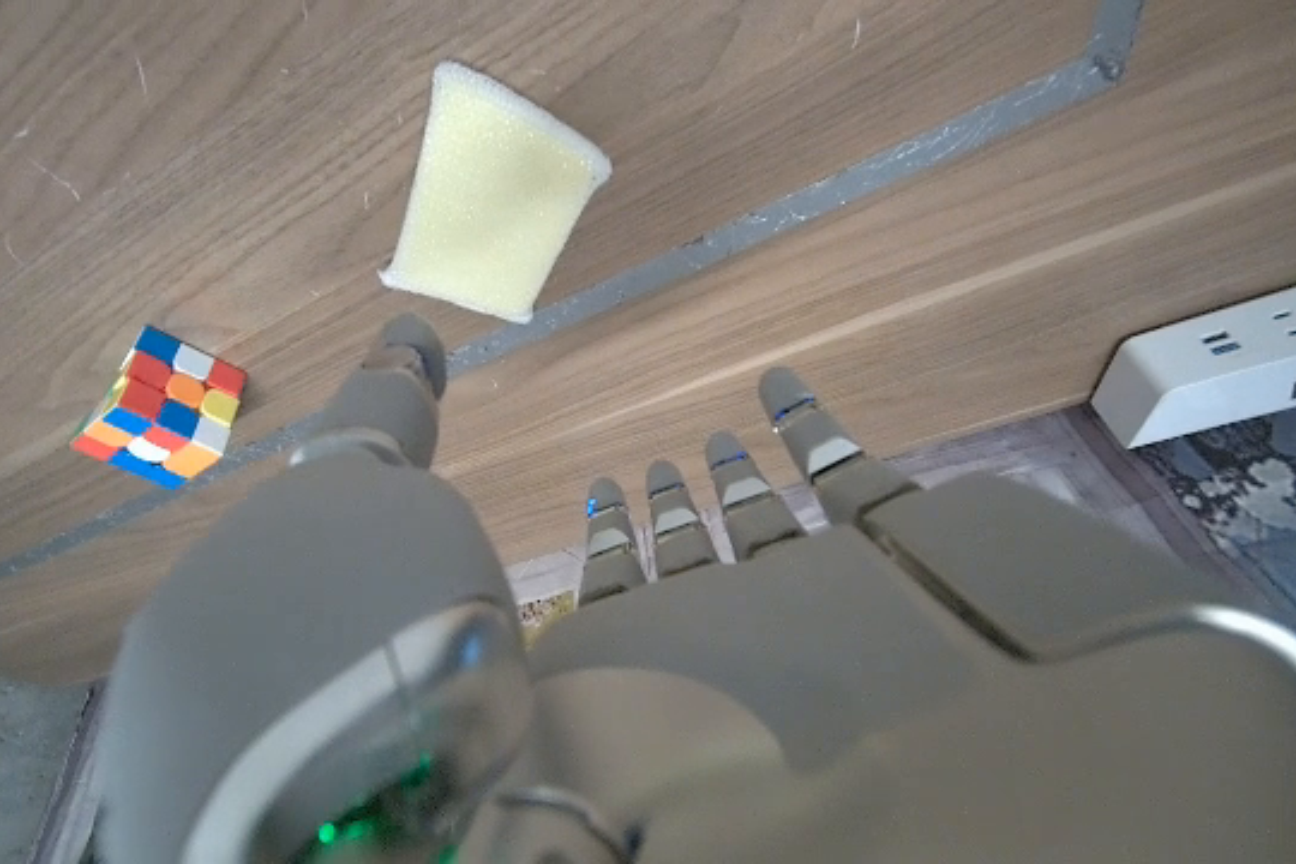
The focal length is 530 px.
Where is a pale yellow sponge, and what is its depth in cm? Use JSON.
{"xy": [510, 169], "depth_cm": 23.3}
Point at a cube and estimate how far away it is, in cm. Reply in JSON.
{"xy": [157, 423], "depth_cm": 28.8}
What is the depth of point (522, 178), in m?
0.24
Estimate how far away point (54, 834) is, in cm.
70.7
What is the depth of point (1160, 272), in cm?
32.1
